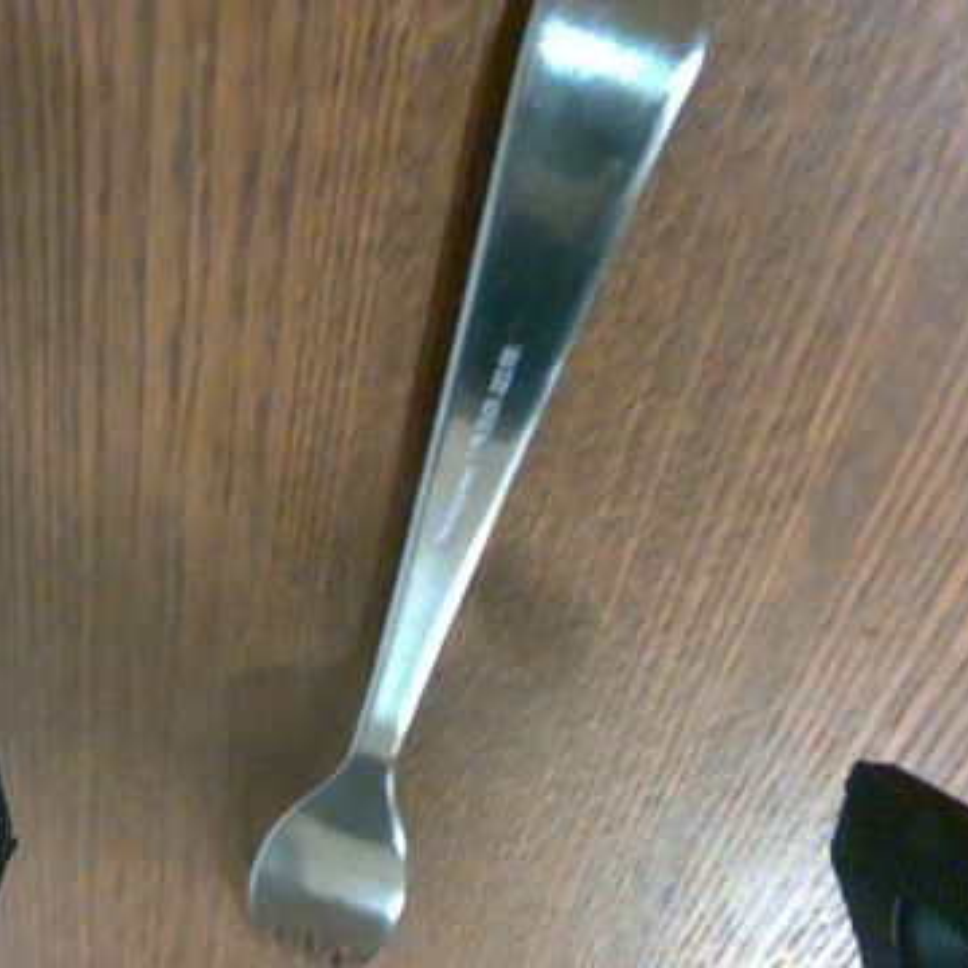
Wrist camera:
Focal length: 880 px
Prompt: Which way must you shift to be aligned with the thin metal utensil: left or right?
Response: right

Prompt: Tell me whether the jaws would still fall short of the thin metal utensil once pushed 8 centimetres along their axis.
Response: nope

Prompt: vertical offset, wrist-cam image, gripper line to the thin metal utensil
Roughly is fine. Write numbers in words.
Response: seven centimetres up

